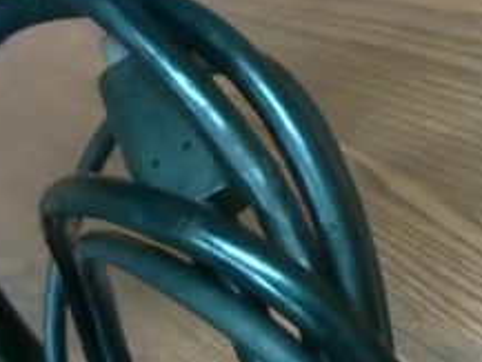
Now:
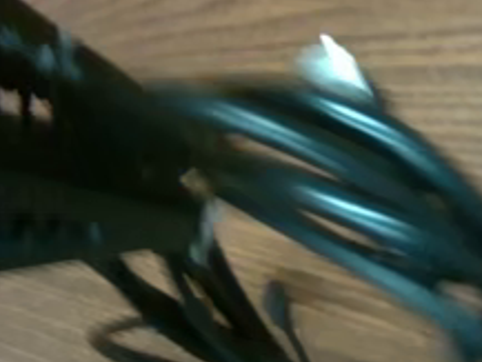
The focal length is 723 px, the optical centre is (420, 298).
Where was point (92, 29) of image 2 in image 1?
out of view
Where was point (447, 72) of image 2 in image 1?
out of view
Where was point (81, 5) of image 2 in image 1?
out of view
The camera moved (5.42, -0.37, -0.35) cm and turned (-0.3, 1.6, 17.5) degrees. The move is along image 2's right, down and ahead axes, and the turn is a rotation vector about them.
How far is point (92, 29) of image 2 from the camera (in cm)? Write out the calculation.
In image 1: out of view, so can't triangulate
Depth ≈ 47.2 cm
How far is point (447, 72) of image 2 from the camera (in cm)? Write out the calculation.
In image 1: out of view, so can't triangulate
Depth ≈ 38.3 cm
